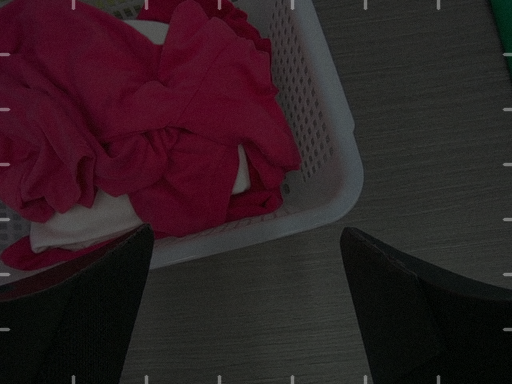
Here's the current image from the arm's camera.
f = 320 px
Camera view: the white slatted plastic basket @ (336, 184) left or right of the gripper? right
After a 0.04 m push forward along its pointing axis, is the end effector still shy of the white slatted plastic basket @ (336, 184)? yes
